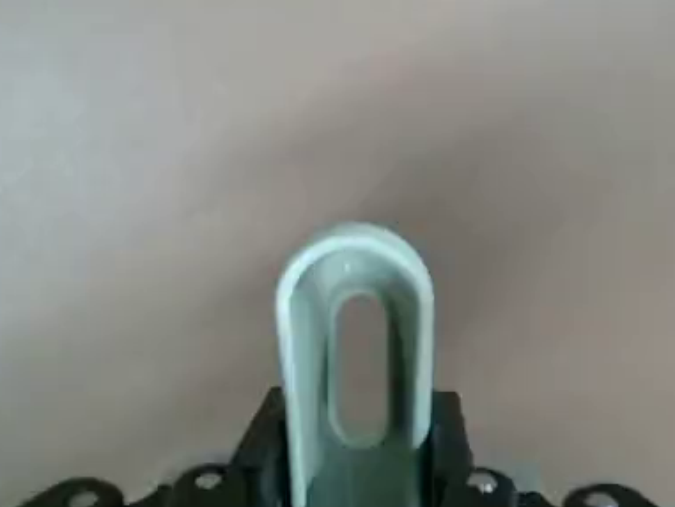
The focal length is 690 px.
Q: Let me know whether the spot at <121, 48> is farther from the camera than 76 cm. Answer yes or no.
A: No.
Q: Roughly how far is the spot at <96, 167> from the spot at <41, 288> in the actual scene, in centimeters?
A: About 7 cm.
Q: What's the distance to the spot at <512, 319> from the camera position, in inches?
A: About 17 in.
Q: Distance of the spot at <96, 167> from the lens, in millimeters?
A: About 375 mm.
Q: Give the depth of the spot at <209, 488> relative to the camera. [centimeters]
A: About 11 cm.
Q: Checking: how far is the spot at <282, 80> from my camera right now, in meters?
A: About 0.38 m.
